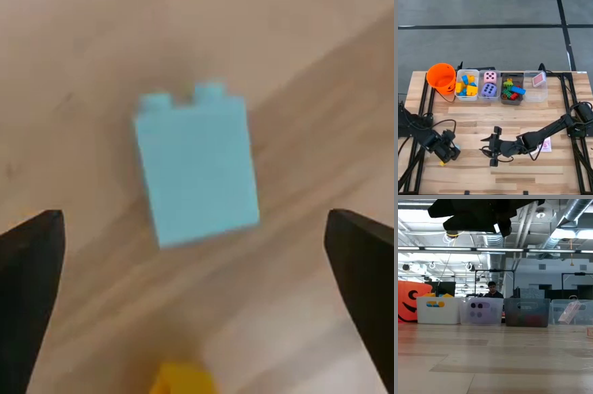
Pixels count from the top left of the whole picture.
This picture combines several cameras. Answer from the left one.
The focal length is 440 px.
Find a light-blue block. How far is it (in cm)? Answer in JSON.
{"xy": [195, 171], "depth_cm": 12.5}
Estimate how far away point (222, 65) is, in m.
0.14
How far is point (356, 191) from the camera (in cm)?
16.2
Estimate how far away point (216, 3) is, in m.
0.14
